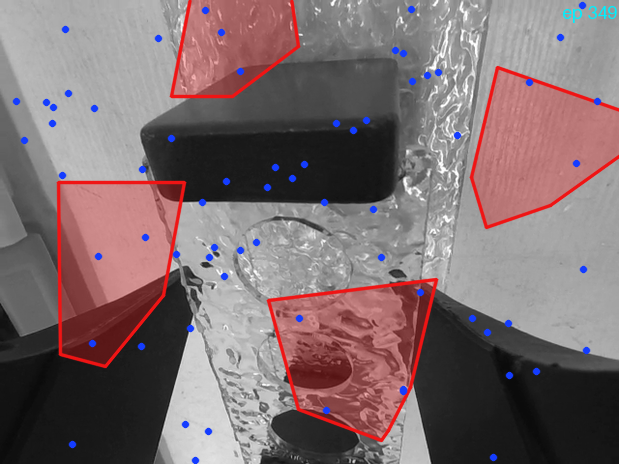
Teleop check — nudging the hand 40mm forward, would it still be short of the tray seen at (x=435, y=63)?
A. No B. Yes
B
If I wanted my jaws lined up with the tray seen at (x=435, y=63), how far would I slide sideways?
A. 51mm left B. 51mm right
B
